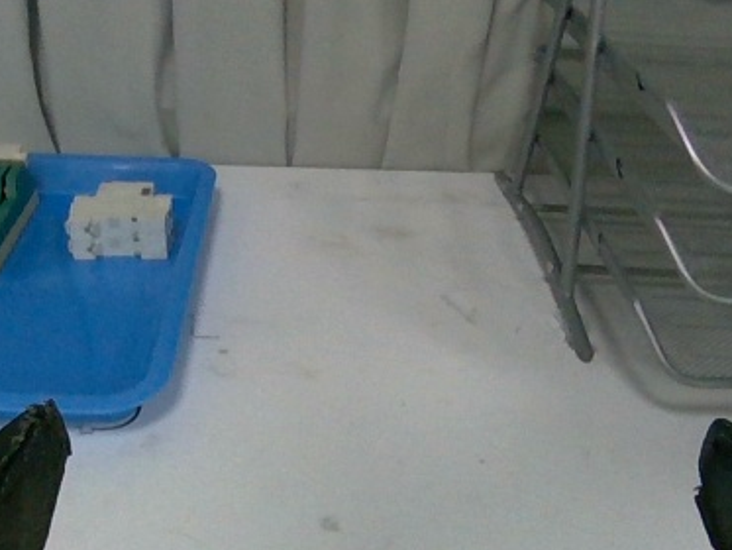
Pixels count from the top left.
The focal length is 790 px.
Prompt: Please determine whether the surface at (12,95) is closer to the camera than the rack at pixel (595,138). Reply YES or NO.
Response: NO

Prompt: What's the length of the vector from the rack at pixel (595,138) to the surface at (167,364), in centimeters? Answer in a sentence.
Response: Measured point to point, the rack at pixel (595,138) and the surface at (167,364) are 30.9 cm apart.

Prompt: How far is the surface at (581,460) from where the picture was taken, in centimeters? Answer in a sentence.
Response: The z-distance from the camera to the surface at (581,460) is 46.1 cm.

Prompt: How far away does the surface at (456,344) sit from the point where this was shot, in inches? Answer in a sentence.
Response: The depth of the surface at (456,344) is 21.4 in.

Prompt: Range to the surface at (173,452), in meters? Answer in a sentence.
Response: Seen from the camera, the surface at (173,452) lies at a depth of 0.438 m.

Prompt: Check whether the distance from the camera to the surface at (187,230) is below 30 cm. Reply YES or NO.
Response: NO

